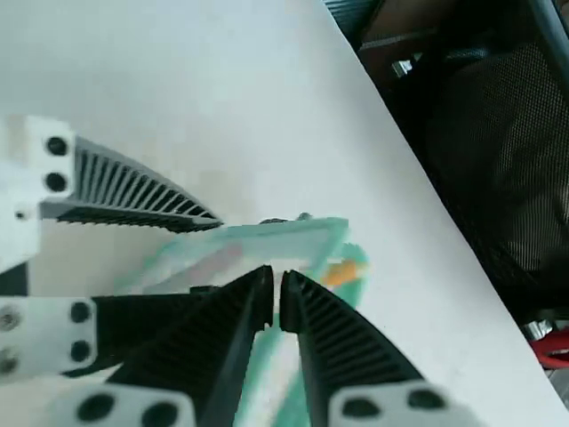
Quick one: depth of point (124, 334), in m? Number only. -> 0.123
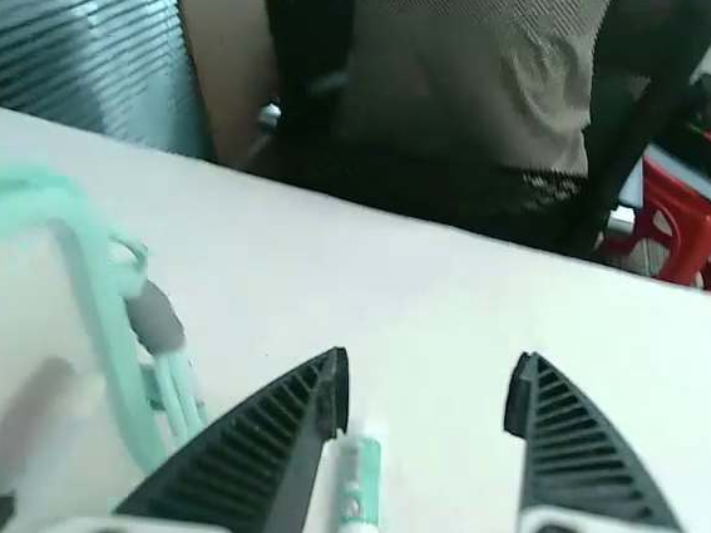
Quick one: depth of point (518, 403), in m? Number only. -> 0.113
